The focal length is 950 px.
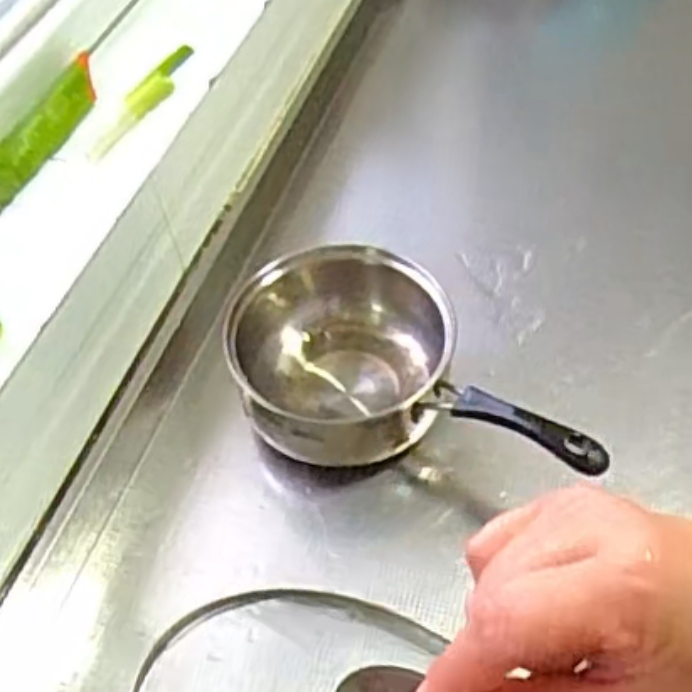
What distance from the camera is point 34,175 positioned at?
2.473 feet

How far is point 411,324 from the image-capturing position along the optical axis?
768 mm

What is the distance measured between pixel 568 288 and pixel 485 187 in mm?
826

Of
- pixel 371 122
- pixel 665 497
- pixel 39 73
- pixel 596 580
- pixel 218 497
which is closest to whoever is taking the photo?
pixel 596 580

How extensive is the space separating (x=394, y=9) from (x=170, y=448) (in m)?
0.845

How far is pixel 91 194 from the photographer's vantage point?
0.756 metres

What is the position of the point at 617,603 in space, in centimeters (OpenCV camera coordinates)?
(7.6, 7.2, 26.0)

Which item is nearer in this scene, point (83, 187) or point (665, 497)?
point (665, 497)

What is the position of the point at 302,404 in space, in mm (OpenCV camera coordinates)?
(-34, 47, 769)

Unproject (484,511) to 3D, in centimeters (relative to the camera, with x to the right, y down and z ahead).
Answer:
(10.4, 12.3, 70.3)

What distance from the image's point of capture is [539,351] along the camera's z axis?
2.584ft

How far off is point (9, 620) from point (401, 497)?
28.4 centimetres

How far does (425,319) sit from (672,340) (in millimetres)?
215

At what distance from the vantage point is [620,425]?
0.726 meters

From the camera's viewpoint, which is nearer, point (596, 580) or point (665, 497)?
point (596, 580)

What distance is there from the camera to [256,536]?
72.7 cm

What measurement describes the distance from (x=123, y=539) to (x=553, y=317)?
39.0 centimetres

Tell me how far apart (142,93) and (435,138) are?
82.9cm

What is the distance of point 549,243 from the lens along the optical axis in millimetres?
1698

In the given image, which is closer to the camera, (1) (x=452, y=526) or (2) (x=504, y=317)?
(1) (x=452, y=526)

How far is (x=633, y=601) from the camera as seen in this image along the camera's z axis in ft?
0.851

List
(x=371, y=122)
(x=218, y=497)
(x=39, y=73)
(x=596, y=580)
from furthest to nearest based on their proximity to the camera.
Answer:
(x=371, y=122)
(x=39, y=73)
(x=218, y=497)
(x=596, y=580)

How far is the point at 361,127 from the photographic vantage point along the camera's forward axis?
4.942 feet
